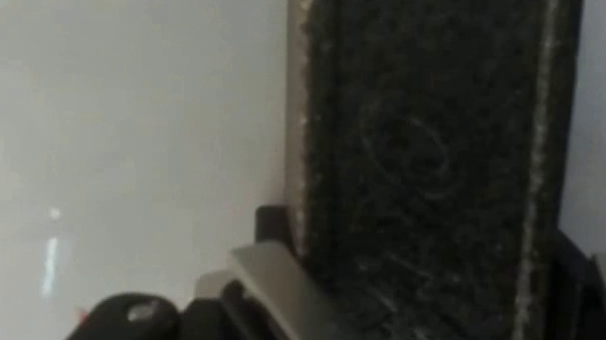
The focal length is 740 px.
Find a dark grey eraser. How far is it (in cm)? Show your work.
Location: (431, 32)
Opposite edges: (286, 172), (562, 180)
Span in the image = sqrt((562 - 286)^2 + (180 - 172)^2) = 276 px
Actual span: about 5.0 cm
Depth = focal length * actual span / span in the image = 740 * 5.0 / 276 = 13.4 cm
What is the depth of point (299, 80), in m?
0.13
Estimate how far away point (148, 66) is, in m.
0.16
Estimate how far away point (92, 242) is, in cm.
16.0
